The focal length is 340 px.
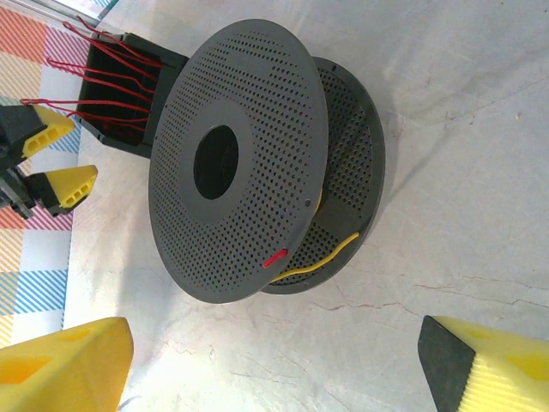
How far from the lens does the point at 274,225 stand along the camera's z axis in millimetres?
193

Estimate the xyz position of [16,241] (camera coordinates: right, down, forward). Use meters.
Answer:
(-0.521, 0.071, 0.685)

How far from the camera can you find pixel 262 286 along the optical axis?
0.646 feet

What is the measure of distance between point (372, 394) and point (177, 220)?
0.185m

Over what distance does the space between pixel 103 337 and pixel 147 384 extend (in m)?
0.407

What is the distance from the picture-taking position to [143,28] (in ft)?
1.732

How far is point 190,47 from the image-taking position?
0.415 meters

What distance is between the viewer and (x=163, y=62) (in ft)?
1.207

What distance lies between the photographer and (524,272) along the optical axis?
164mm

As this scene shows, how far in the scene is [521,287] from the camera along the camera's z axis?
16.5 centimetres

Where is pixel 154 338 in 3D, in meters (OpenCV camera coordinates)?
(-0.143, 0.163, 0.415)

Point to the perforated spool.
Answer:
(256, 112)

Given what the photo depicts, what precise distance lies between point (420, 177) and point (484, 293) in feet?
0.239

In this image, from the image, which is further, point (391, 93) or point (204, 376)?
point (204, 376)

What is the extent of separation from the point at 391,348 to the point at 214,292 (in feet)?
0.390

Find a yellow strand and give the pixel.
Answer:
(335, 251)

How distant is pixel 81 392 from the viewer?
7.2cm

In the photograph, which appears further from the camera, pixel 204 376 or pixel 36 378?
pixel 204 376

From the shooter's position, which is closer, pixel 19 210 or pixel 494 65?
pixel 494 65
